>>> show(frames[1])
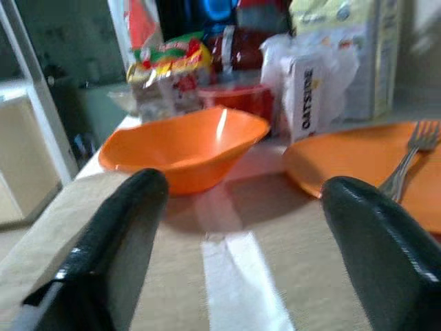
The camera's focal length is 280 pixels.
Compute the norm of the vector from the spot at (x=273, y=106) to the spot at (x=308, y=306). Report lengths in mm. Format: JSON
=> {"answer_mm": 309}
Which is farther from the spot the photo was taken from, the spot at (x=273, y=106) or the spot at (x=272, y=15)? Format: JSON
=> {"answer": "spot at (x=272, y=15)"}
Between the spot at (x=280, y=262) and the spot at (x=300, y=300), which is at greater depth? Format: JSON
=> {"answer": "spot at (x=280, y=262)"}
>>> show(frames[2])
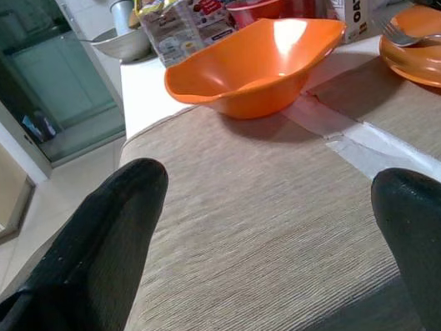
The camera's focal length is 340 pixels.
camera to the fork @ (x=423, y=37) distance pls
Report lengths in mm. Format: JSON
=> {"answer_mm": 363}
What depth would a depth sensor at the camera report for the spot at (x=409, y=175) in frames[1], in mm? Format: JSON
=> {"answer_mm": 276}
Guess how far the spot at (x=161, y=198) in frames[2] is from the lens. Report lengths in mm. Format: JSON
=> {"answer_mm": 99}
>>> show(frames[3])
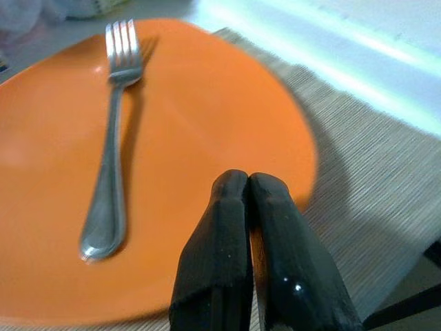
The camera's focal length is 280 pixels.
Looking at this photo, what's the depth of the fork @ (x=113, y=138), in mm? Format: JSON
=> {"answer_mm": 182}
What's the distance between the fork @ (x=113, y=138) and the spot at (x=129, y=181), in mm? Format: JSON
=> {"answer_mm": 35}
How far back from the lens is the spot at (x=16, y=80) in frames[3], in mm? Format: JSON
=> {"answer_mm": 221}
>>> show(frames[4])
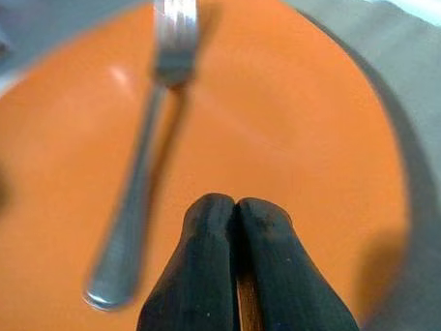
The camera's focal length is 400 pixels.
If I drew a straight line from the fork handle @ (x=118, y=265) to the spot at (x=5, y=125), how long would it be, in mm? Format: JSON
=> {"answer_mm": 128}
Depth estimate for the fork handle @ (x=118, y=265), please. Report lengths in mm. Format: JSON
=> {"answer_mm": 167}
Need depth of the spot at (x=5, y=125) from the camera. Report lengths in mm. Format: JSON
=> {"answer_mm": 232}
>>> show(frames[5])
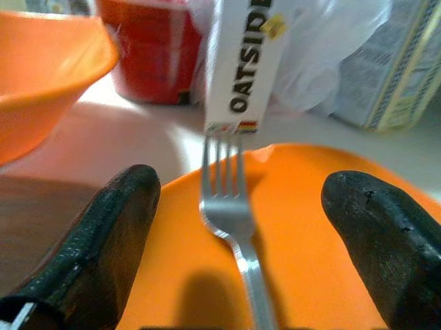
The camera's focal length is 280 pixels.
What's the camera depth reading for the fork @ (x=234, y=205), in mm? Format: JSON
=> {"answer_mm": 142}
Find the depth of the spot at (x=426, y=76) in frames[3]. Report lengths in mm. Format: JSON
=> {"answer_mm": 168}
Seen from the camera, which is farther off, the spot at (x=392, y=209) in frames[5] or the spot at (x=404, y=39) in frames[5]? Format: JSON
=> {"answer": "spot at (x=404, y=39) in frames[5]"}
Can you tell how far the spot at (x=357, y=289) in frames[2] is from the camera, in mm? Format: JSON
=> {"answer_mm": 179}
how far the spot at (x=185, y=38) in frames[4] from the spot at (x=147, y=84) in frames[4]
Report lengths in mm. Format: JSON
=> {"answer_mm": 40}
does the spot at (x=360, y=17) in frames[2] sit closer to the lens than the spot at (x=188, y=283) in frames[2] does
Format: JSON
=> {"answer": false}
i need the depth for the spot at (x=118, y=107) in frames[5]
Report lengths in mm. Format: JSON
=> {"answer_mm": 235}
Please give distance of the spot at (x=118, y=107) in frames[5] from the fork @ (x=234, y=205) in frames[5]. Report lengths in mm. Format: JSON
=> {"answer_mm": 149}
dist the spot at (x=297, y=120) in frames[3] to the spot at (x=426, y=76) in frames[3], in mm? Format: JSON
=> {"answer_mm": 81}
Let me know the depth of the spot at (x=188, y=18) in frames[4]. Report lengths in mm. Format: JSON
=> {"answer_mm": 257}
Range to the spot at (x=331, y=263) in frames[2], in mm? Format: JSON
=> {"answer_mm": 196}
